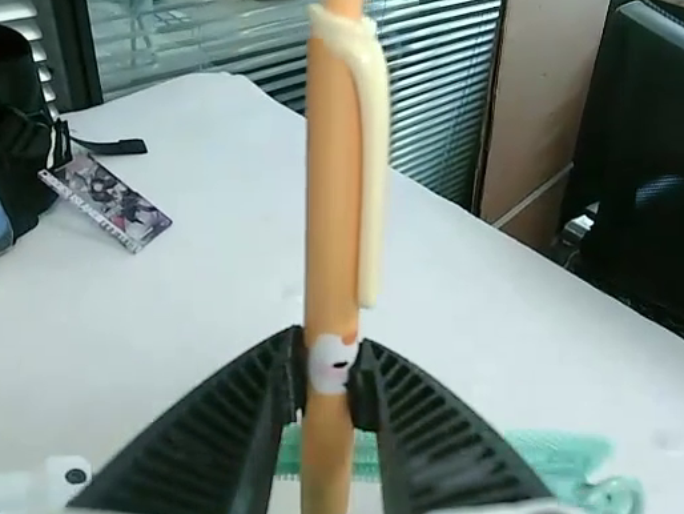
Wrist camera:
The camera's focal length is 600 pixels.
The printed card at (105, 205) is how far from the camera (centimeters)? 50.8 centimeters
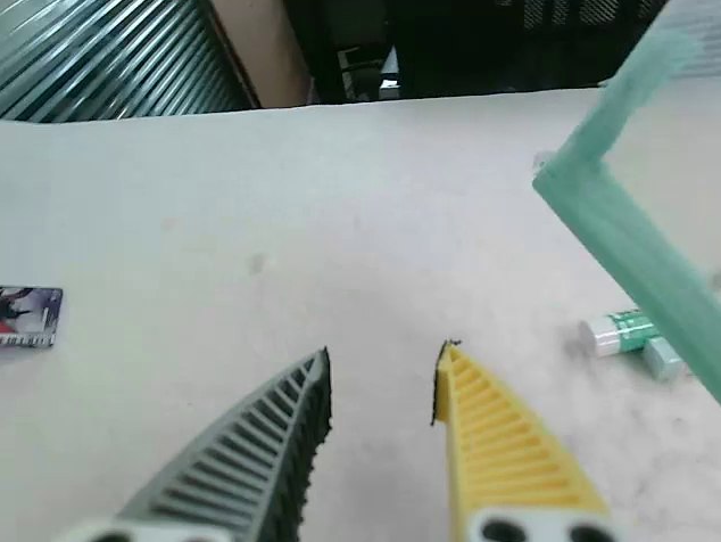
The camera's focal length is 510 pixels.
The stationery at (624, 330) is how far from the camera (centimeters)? 25.4 centimeters
